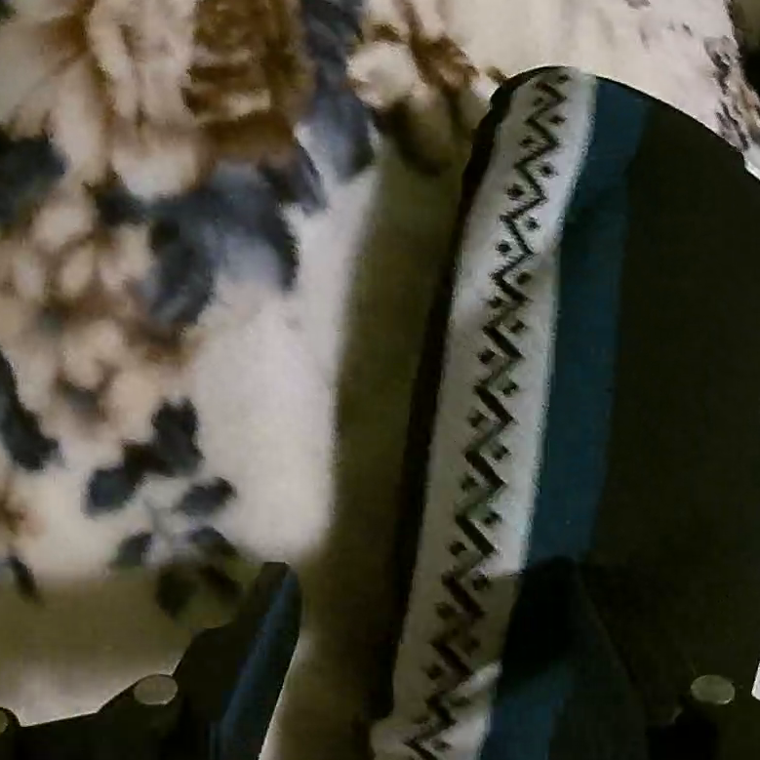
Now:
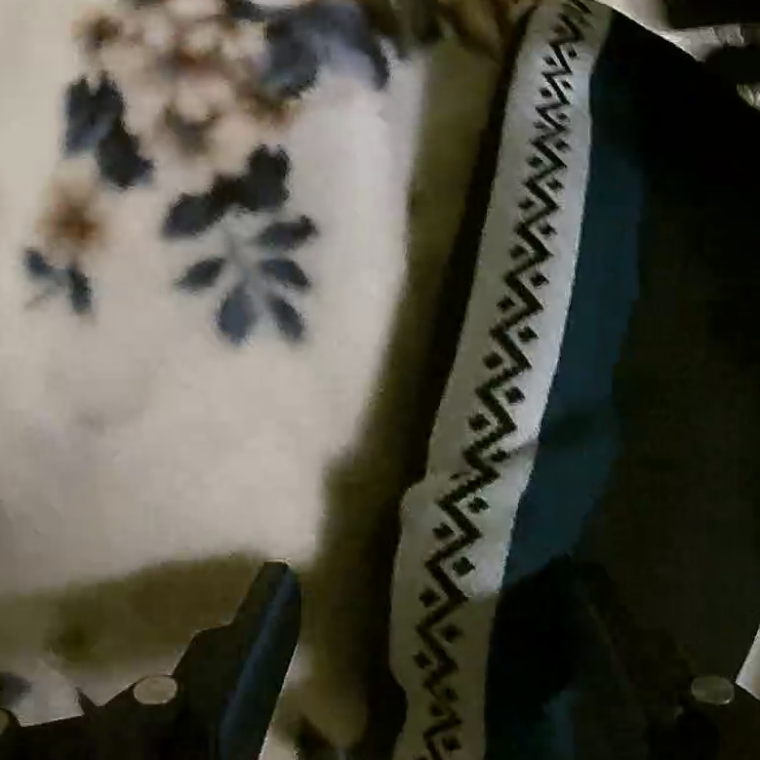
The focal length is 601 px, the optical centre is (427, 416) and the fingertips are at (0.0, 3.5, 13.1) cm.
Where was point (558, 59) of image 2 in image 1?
[527, 183]
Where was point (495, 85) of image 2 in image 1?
[446, 236]
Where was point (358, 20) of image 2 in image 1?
[257, 192]
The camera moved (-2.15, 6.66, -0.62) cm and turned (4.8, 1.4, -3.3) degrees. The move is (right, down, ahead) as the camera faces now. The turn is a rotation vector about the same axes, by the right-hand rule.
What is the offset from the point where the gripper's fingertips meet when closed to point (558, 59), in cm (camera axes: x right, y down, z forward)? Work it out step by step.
Same point in image 1: (527, 183)
Lens distortion: too large to triangulate
Depth ≈ 15.8 cm
Right of the camera ≈ 4.0 cm
Down from the camera ≈ -11.0 cm
Offset = (right, down, depth) − fingertips = (4.0, -11.0, 15.8) − (0.0, 3.5, 13.1) = (4.0, -14.5, 2.7) cm
Between the fingers? no
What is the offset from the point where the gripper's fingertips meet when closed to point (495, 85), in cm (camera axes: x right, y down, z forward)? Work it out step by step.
Same point in image 1: (446, 236)
Lens distortion: too large to triangulate
Depth ≈ 17.6 cm
Right of the camera ≈ 2.2 cm
Down from the camera ≈ -10.9 cm
Offset = (right, down, depth) − fingertips = (2.2, -10.9, 17.6) − (0.0, 3.5, 13.1) = (2.2, -14.4, 4.5) cm
Between the fingers? no
